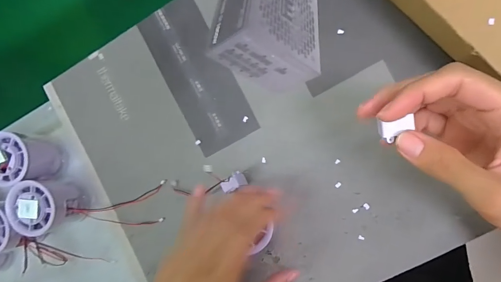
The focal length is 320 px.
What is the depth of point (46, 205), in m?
0.322
